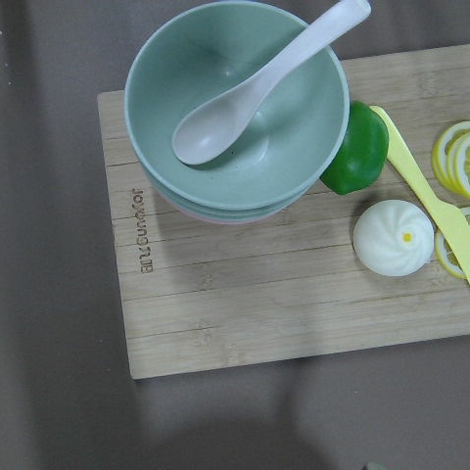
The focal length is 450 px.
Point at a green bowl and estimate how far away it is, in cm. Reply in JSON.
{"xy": [297, 109], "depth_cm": 31.5}
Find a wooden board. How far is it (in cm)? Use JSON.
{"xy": [267, 313], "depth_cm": 37.2}
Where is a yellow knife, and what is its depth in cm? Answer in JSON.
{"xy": [434, 196], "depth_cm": 37.0}
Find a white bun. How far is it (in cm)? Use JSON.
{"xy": [394, 238], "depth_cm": 34.0}
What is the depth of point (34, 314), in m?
0.380
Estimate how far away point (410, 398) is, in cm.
37.2
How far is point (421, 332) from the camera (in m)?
0.371
